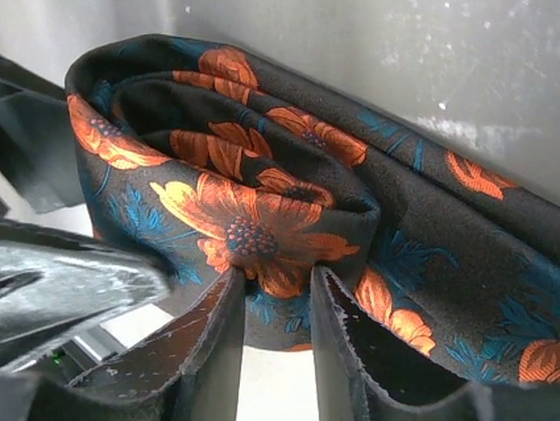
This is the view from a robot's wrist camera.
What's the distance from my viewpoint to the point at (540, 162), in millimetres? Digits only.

108

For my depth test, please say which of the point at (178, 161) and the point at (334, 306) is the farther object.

point at (178, 161)

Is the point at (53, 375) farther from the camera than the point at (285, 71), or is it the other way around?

point at (53, 375)

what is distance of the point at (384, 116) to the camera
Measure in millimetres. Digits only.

133

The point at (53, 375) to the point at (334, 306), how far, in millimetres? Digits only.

396

